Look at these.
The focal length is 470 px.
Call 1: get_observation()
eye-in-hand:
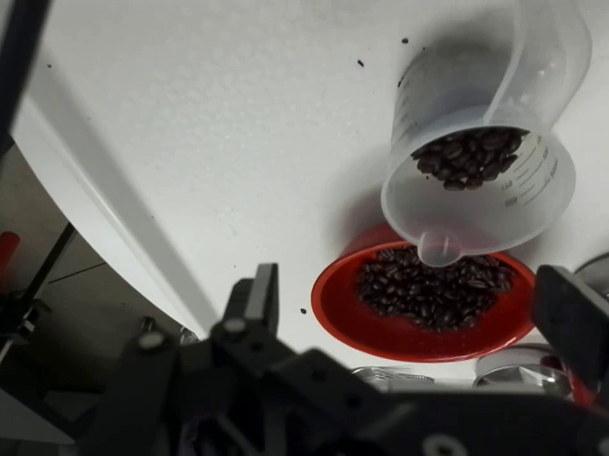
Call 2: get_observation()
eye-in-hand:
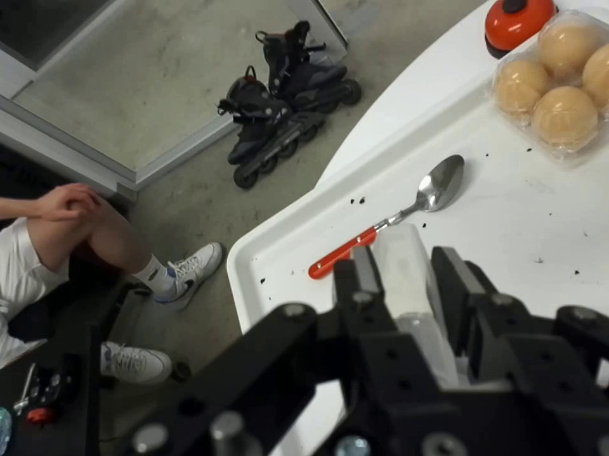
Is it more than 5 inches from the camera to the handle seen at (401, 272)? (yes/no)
yes
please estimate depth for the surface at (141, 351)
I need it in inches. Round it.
60 inches
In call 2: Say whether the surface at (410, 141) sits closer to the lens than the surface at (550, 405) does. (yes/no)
no
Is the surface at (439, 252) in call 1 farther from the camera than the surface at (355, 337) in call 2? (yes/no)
yes
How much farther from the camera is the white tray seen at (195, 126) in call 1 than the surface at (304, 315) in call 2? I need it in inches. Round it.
7 inches
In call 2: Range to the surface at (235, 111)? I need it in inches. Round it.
69 inches
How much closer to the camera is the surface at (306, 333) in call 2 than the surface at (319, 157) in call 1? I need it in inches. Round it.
8 inches
